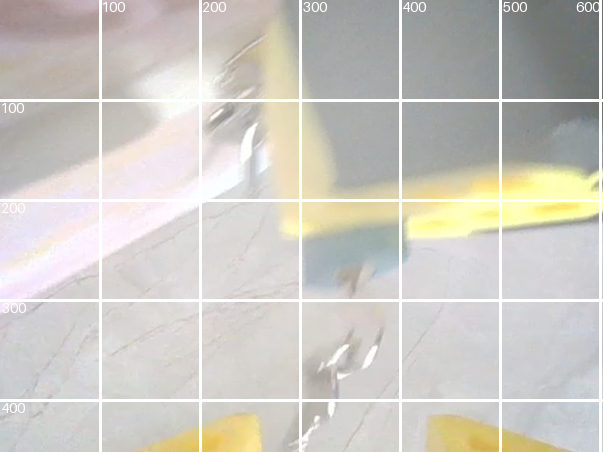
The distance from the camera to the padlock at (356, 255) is 10.5 centimetres.
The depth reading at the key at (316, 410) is 17.1 centimetres.
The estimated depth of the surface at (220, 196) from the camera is 19.0 centimetres.
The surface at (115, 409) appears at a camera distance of 16.0 centimetres.
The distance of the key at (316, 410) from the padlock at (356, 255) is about 8.3 centimetres.
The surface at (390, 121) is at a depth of 7.6 centimetres.
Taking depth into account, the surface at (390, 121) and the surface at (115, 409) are 12.3 centimetres apart.
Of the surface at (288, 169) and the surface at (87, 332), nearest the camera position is the surface at (288, 169).
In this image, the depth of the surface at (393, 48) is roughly 7.6 centimetres.
